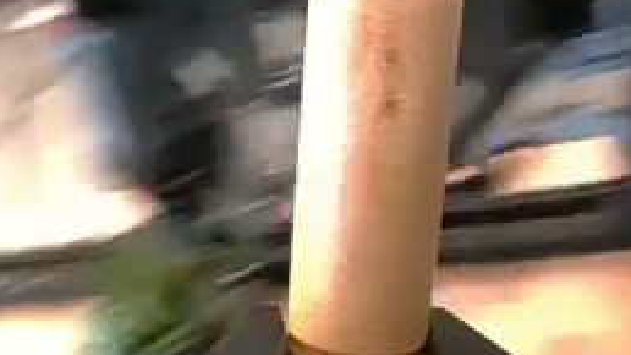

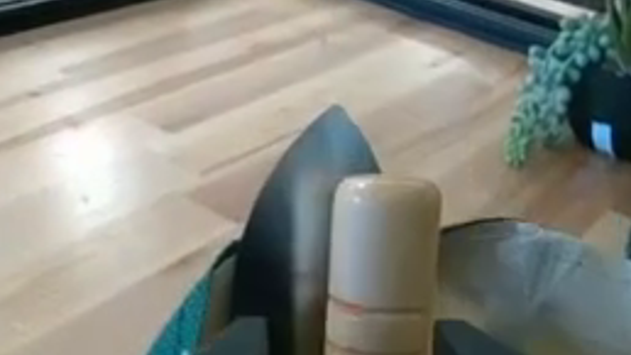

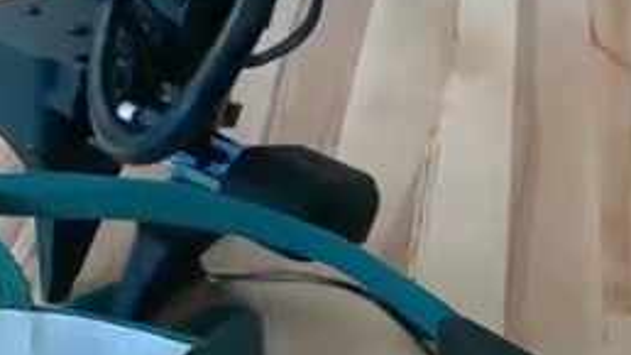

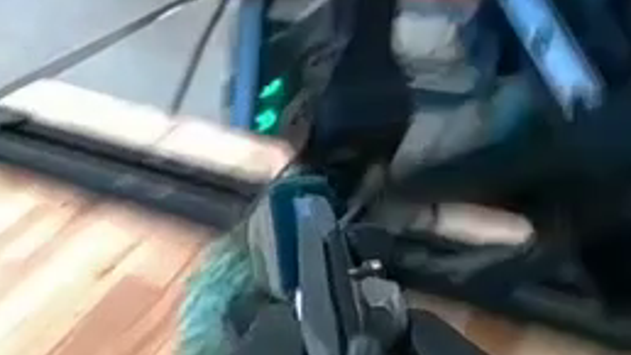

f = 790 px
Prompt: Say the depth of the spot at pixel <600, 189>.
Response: About 20.8 cm.

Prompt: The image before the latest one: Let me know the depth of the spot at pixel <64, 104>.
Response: About 24.7 cm.

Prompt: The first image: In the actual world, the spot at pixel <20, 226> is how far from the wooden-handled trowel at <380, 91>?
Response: About 80.9 cm.

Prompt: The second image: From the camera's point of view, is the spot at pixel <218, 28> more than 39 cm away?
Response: Yes.

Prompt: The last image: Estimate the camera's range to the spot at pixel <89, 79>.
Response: About 353.9 cm.

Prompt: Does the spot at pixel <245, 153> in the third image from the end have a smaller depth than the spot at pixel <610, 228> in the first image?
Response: Yes.

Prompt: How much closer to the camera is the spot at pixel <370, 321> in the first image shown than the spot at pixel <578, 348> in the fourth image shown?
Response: 53.6 cm.

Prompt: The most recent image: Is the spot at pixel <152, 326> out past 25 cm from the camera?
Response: Yes.

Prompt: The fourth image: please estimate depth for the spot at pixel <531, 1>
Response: About 23.1 cm.

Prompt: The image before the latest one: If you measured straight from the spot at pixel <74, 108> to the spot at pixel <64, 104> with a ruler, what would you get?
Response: About 0.3 cm.

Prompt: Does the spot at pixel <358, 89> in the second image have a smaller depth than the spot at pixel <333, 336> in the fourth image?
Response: No.

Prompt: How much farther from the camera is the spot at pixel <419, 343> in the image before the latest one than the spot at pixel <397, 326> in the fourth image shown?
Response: 24.9 cm.

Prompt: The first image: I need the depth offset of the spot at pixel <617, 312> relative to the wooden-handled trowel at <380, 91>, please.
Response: About 48.2 cm.

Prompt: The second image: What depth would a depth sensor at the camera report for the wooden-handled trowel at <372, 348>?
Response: About 10.2 cm.

